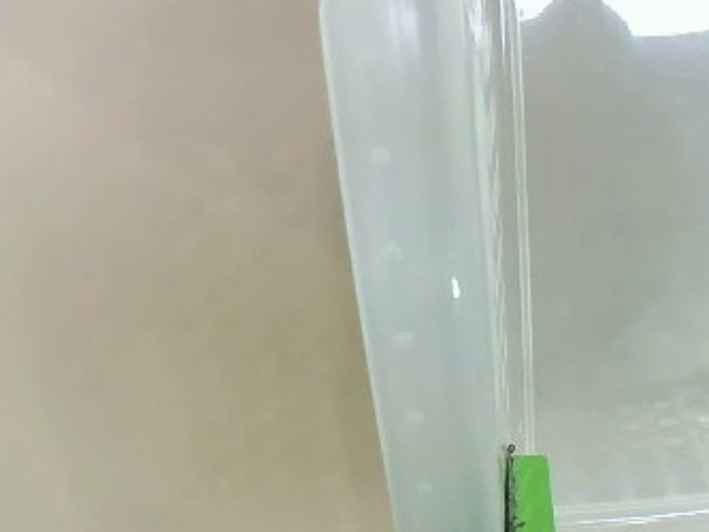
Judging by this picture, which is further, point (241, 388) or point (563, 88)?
point (241, 388)

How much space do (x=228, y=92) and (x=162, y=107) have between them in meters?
0.02

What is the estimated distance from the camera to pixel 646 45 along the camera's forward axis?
0.16 m

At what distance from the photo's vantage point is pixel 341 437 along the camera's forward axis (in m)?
0.22

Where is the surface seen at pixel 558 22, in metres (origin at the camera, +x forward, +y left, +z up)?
(0.159, -0.043, 0.054)

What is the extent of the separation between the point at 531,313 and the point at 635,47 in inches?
2.78

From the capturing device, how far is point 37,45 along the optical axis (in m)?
0.19

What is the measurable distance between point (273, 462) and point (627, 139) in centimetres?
13.8

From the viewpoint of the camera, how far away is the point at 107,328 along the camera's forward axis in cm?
22.2

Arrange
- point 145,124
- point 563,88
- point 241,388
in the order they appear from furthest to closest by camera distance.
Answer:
point 241,388 → point 145,124 → point 563,88

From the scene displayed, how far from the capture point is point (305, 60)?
0.17 metres

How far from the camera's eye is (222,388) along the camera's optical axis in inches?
8.69

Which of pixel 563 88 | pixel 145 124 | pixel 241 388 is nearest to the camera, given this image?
pixel 563 88

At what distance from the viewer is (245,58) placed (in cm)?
17.9

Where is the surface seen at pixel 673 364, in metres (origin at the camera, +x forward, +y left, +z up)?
(0.188, -0.083, -0.026)

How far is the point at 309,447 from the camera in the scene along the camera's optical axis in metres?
0.22

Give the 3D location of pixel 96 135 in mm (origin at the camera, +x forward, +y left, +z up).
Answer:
(196, 69, 34)

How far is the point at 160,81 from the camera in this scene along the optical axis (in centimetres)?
18.6

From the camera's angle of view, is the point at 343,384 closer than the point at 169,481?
Yes

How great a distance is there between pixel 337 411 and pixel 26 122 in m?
0.12

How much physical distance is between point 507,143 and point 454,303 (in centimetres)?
9.8

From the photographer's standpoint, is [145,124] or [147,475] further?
[147,475]

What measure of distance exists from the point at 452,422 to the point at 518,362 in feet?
0.37
